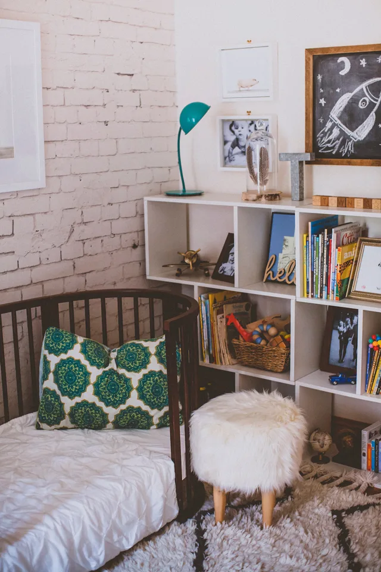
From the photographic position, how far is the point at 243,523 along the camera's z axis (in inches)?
89.4

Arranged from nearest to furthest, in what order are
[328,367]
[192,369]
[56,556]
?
[56,556]
[192,369]
[328,367]

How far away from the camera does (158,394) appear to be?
2.40 m

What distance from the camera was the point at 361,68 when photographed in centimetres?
254

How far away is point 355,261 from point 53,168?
1.21 m

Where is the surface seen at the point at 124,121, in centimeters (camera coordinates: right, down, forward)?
(-28, -70, 292)

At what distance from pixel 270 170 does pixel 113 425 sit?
120cm

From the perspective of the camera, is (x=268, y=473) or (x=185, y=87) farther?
(x=185, y=87)

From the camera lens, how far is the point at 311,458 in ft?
9.09

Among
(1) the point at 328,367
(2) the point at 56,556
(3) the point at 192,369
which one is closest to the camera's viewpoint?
(2) the point at 56,556

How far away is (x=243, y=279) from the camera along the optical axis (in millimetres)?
2791

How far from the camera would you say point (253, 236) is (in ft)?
9.23

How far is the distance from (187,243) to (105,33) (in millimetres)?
1010

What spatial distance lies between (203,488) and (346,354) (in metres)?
0.78

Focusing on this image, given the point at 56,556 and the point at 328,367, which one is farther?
the point at 328,367

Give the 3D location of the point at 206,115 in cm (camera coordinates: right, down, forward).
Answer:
(7, -76, 304)

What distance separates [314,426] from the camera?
2.80m

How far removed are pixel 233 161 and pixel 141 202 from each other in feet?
1.47

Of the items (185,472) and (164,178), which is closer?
(185,472)

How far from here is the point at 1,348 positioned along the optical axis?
241 cm

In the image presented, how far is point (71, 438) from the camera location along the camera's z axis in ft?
7.67

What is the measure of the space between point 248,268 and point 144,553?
120 centimetres

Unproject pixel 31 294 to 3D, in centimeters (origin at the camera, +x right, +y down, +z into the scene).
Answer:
(-62, 3, 264)
